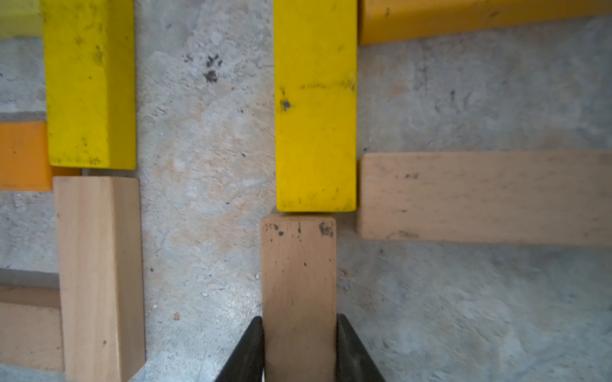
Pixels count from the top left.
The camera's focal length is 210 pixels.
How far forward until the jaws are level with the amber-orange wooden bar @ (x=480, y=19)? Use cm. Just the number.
3.4

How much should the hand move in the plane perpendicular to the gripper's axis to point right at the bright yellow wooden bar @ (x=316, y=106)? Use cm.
0.6 to the right, 8.2 up

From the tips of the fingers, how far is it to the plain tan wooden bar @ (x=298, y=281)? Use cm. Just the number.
2.7

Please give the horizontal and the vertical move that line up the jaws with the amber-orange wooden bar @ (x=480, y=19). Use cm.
6.5 to the right, 10.8 up

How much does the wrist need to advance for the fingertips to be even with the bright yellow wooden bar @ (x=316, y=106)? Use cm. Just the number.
2.2

